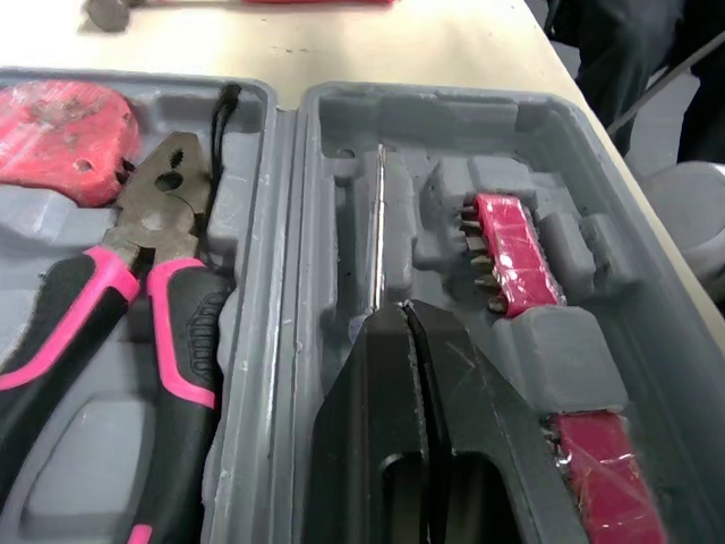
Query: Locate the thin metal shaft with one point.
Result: [380, 226]
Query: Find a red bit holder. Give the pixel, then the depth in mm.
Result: [505, 254], 138 mm
